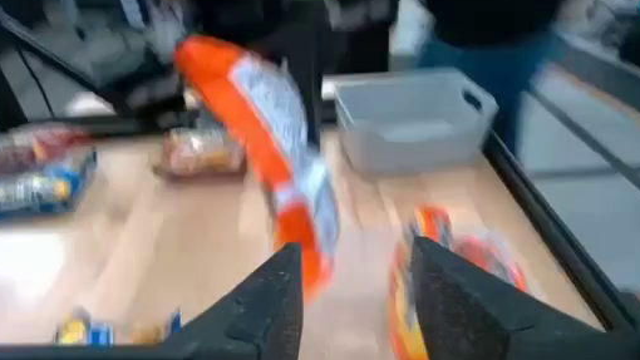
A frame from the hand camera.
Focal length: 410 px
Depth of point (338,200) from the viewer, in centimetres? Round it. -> Around 51 cm.
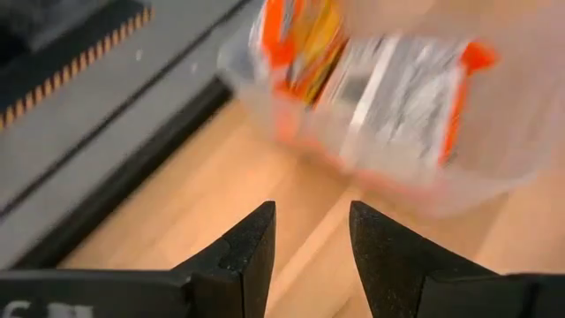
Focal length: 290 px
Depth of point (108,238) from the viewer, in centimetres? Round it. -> Around 24 cm.
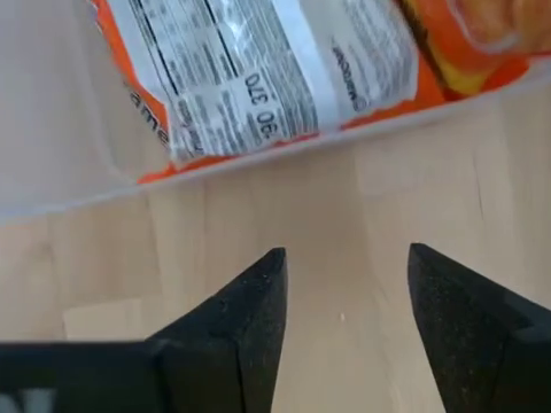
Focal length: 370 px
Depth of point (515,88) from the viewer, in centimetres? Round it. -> Around 15 cm.
